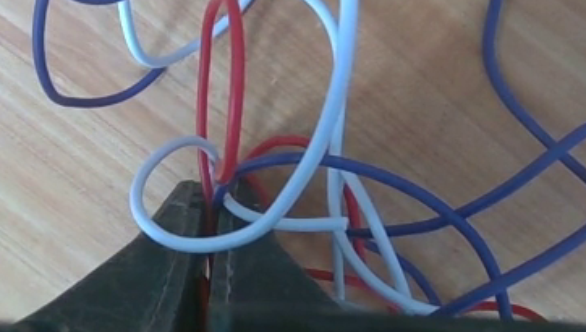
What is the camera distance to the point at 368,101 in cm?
13.2

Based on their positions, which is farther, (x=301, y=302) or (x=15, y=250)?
(x=15, y=250)

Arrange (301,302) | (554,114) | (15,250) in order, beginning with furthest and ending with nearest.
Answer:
(15,250), (554,114), (301,302)

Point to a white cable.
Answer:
(343,41)

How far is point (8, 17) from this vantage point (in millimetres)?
140

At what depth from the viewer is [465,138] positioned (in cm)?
13.1

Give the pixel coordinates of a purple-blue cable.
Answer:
[549,148]

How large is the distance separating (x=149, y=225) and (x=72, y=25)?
0.163 ft

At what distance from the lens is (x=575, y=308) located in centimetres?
14.6

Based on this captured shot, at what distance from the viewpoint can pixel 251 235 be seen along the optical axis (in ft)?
0.360

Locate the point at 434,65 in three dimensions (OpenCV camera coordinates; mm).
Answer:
(25, -18, 125)

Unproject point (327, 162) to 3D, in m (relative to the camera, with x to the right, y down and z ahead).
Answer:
(0.006, -0.001, 0.132)

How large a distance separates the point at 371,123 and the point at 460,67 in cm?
2.0

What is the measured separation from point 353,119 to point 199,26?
0.034m

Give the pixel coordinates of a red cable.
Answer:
[235, 81]

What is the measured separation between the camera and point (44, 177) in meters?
0.162

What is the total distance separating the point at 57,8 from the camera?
136 mm

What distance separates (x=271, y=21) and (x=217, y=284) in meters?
0.054

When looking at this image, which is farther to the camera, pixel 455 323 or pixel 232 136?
pixel 232 136

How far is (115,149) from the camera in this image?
15.3 cm
